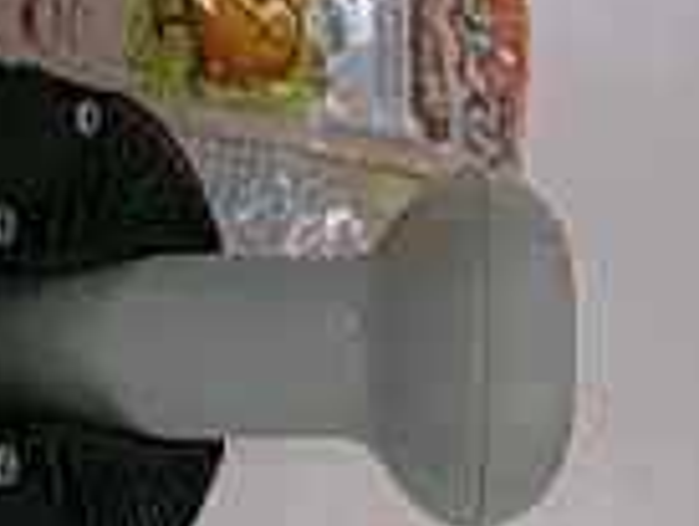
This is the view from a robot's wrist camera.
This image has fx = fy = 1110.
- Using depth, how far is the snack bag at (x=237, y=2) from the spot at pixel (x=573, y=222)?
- About 195 millimeters.
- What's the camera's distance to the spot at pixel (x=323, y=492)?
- About 388 millimeters.
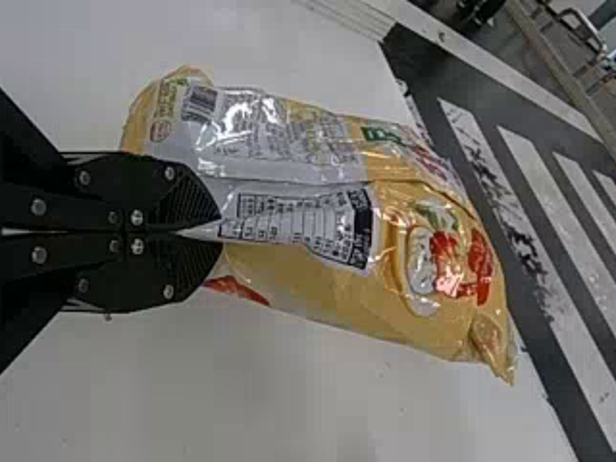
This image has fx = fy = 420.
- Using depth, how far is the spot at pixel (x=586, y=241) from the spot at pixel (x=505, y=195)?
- About 953 millimeters.
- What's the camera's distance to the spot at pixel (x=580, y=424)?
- About 1710 millimeters.
